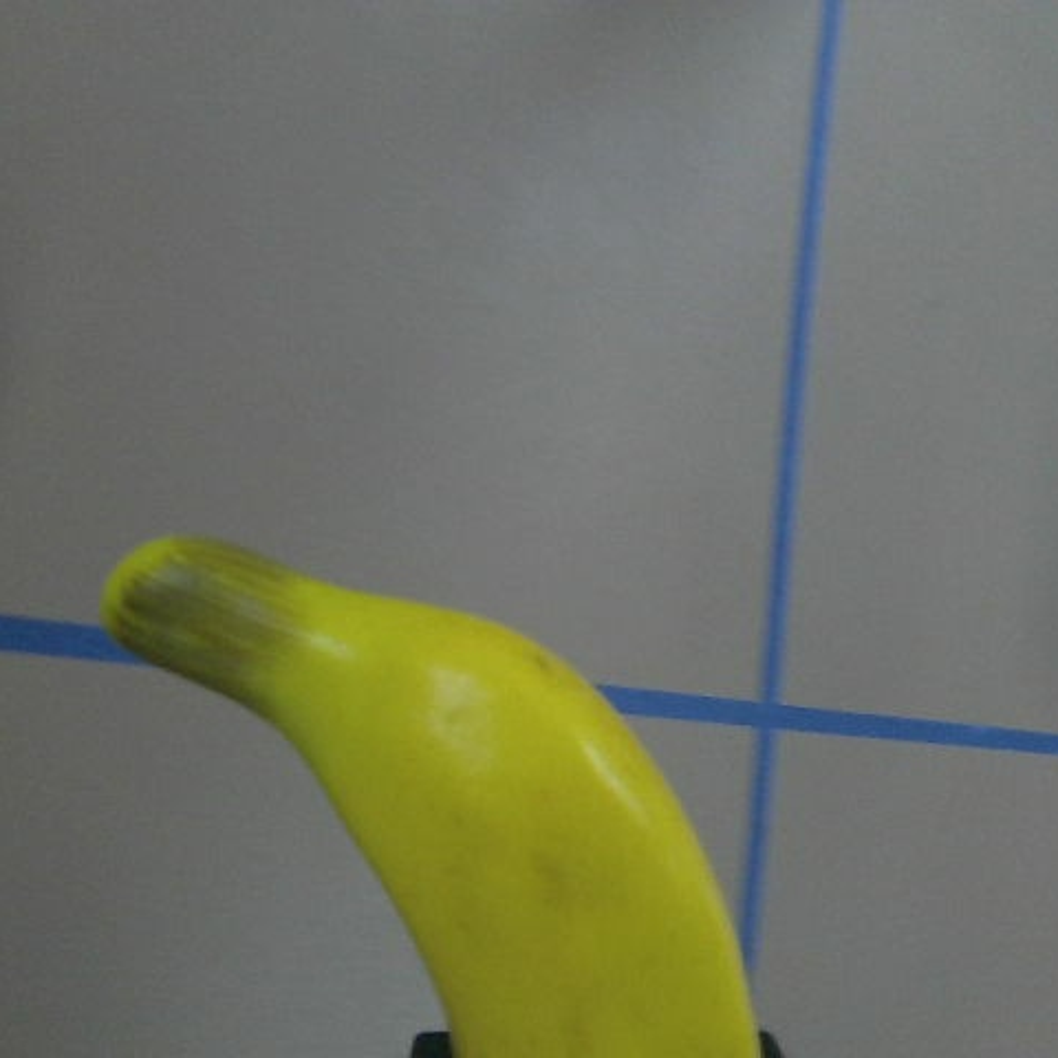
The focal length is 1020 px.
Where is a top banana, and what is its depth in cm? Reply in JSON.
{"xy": [534, 849], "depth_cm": 12.4}
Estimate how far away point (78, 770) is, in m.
0.297
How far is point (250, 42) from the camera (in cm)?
31.5
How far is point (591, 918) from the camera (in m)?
0.123
